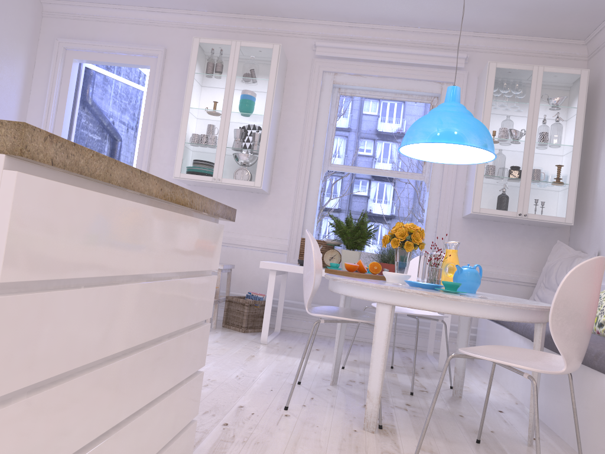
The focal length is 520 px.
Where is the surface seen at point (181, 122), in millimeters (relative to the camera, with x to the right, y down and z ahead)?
(-1090, -946, 4726)

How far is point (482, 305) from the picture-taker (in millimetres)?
2157

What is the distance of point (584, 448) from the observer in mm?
2268

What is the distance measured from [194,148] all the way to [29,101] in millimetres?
2004

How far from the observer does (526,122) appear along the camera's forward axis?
14.4 feet

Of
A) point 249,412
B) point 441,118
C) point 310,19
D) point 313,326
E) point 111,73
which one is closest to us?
point 249,412

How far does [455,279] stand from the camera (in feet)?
8.83

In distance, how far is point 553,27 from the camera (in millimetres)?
4526

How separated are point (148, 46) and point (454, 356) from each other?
4498mm

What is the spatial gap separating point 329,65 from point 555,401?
353 centimetres

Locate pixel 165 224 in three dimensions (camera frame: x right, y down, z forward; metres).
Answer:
(-0.32, -0.01, 1.21)

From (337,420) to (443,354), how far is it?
5.50 ft

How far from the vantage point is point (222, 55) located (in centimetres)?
472

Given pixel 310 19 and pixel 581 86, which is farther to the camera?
pixel 310 19

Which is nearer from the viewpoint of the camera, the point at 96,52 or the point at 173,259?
the point at 173,259

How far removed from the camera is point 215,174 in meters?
4.66

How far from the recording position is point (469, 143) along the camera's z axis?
9.33 feet

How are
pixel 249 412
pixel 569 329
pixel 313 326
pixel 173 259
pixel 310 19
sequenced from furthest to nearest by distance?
pixel 310 19 → pixel 313 326 → pixel 249 412 → pixel 569 329 → pixel 173 259

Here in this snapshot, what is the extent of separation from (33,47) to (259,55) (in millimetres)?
2444

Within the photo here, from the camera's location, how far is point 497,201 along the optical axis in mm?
4371

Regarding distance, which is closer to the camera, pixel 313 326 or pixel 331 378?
pixel 313 326

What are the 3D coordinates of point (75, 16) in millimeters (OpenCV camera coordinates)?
(-2308, -2139, 5336)

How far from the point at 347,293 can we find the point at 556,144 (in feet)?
9.45
